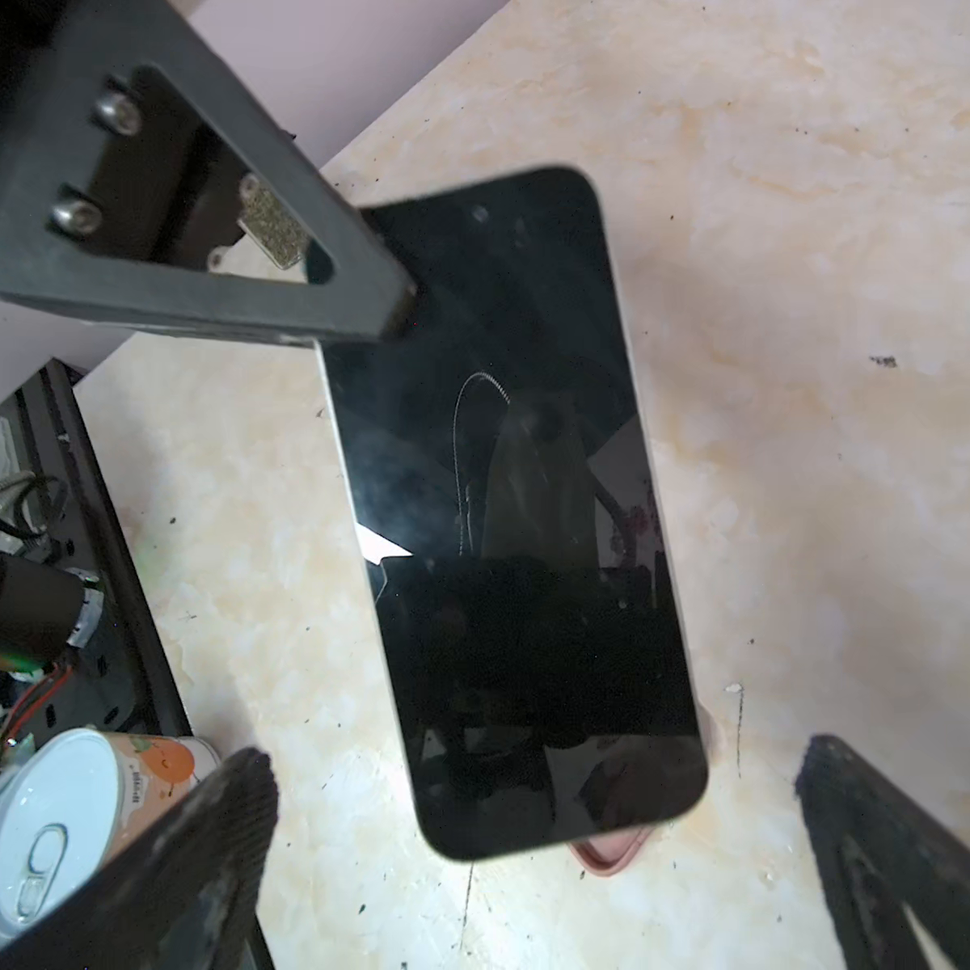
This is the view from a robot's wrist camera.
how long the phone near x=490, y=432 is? About 142mm.
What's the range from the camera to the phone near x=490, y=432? 123mm.
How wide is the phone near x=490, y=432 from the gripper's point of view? Probably around 67mm.
